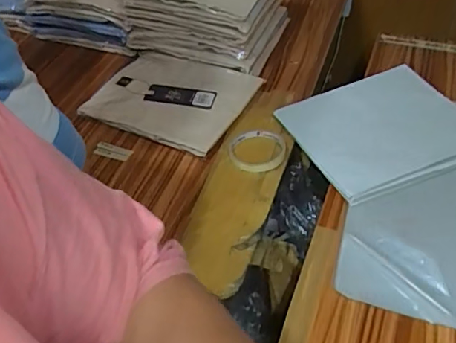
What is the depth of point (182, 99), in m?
0.822
